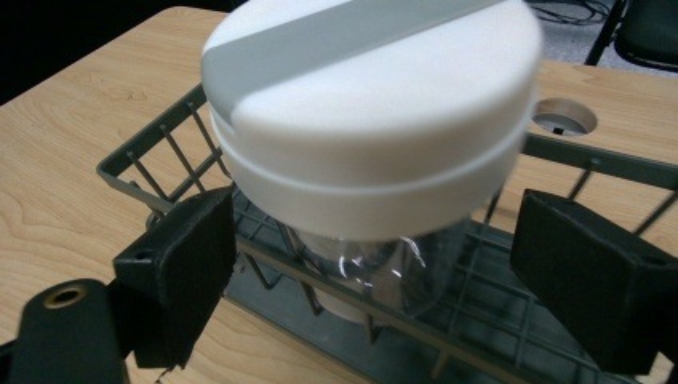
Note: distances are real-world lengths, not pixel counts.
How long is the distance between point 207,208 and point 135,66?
1.413 feet

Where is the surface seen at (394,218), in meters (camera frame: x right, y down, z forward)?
(0.012, 0.005, 0.073)

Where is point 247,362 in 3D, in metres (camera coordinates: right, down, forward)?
(-0.050, 0.093, 0.190)

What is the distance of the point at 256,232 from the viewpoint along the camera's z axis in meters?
0.205

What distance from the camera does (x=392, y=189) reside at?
0.068 metres

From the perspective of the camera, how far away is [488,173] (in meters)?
0.074

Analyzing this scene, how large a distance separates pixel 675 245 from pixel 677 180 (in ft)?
0.421

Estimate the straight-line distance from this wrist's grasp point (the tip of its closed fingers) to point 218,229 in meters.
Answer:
0.047

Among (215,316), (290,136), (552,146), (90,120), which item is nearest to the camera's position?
(290,136)

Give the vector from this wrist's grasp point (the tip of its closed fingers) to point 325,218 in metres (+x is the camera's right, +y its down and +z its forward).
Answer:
(-0.012, -0.003, -0.037)

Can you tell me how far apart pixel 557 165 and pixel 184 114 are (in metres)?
0.253

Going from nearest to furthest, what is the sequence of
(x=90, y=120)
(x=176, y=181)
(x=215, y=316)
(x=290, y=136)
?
(x=290, y=136) < (x=215, y=316) < (x=176, y=181) < (x=90, y=120)

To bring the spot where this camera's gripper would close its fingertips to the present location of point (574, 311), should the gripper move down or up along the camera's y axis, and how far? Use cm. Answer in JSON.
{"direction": "down", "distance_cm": 1.7}

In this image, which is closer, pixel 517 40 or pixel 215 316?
pixel 517 40

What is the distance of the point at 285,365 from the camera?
0.187m

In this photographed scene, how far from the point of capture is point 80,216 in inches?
10.68

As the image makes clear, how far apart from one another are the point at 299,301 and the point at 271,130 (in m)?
0.146

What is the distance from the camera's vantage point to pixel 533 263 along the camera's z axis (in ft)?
0.279

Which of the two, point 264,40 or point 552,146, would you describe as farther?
point 552,146

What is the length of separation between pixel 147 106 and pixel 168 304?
358mm

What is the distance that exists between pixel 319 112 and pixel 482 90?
3.0 cm

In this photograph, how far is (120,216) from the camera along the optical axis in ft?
0.877

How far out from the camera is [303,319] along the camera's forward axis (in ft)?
0.618

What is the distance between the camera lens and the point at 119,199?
0.279 m

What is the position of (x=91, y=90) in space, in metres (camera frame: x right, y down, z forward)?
(-0.280, -0.117, 0.393)

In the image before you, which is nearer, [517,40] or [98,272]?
[517,40]

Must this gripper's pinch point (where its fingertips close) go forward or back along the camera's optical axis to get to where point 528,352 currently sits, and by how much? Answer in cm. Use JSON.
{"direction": "forward", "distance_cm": 3.7}
